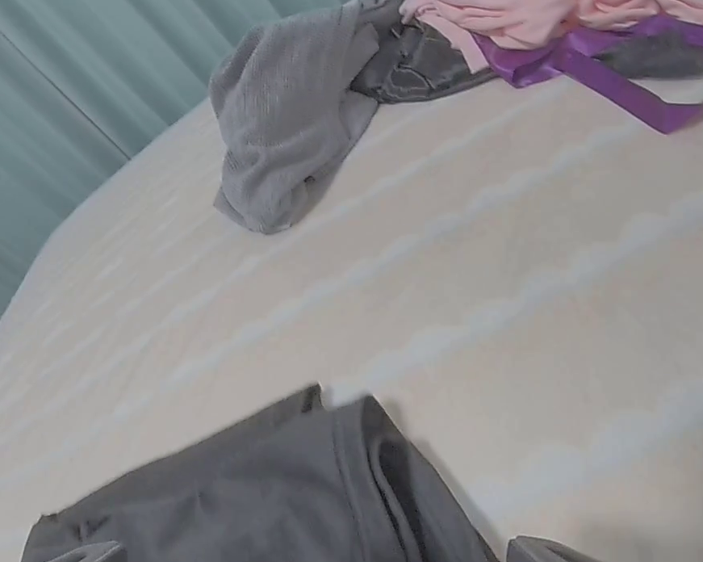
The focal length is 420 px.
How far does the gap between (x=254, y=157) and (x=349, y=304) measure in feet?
0.513

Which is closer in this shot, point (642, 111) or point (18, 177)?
point (642, 111)

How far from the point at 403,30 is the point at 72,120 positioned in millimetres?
1567

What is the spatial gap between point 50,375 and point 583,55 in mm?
639

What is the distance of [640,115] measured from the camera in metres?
0.222

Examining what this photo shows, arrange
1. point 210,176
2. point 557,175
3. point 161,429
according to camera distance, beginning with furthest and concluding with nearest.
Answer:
1. point 210,176
2. point 161,429
3. point 557,175

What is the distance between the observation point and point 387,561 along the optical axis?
129 millimetres

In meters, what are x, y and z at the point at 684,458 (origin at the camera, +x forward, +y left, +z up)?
(0.113, -0.114, -0.054)

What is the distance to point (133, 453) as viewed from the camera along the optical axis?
0.254m

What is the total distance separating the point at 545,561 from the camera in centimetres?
6.9

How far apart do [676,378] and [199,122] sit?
3.368 ft

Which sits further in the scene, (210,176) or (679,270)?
(210,176)

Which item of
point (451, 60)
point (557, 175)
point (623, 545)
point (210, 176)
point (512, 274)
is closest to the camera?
point (623, 545)

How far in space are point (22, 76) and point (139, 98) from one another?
0.485 meters

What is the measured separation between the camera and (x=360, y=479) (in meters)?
0.153

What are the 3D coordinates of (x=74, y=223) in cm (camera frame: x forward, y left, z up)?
(117.1, 87.3, 20.9)

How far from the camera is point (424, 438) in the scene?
0.166 meters

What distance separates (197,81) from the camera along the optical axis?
1417 mm

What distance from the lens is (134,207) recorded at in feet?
2.393

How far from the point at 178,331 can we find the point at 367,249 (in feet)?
0.570

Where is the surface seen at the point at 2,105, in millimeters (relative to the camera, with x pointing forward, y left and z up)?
(1286, 1348, 755)

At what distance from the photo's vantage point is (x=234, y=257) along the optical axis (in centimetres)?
35.6
